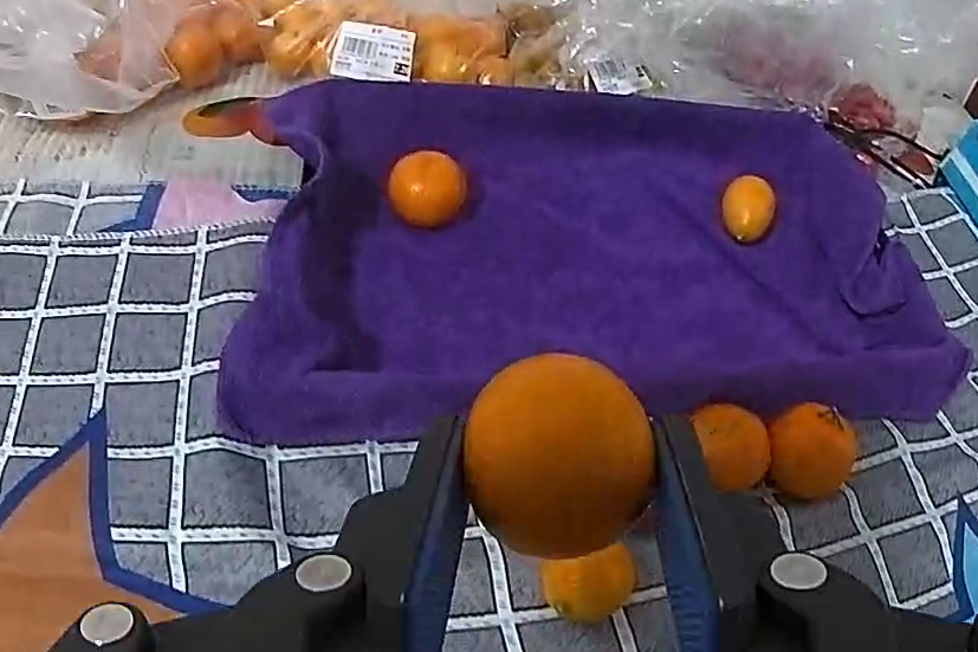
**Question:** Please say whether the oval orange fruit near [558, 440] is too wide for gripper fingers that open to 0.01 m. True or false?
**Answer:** true

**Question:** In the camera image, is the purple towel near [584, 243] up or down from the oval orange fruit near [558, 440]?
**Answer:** up

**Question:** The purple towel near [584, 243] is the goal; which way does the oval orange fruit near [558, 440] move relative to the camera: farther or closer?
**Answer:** farther

